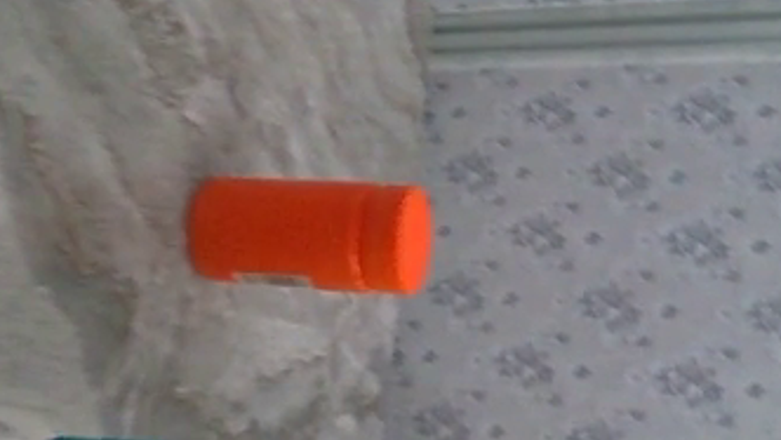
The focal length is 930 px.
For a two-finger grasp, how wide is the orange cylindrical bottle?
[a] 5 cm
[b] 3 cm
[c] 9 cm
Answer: a
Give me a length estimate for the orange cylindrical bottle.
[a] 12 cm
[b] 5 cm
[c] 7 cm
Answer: a
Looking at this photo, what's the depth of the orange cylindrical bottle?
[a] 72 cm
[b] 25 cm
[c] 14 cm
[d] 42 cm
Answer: d
